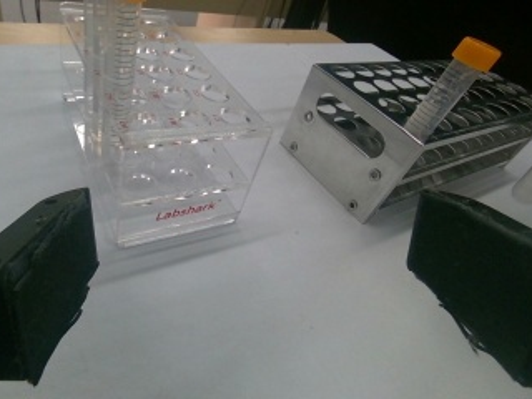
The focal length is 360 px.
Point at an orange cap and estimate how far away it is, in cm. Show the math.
Position in the image: (474, 54)
Endpoints: (460, 45), (494, 62)
Size in pixels = √((494 - 460)² + (62 - 45)²) = 38 px
Actual size ≈ 2.0 cm
Distance = focal length × actual size / size in pixels = 360 × 2.0 / 38 = 18.9 cm
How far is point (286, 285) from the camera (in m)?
0.21
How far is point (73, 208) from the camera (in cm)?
8.5
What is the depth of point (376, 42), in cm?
127.3
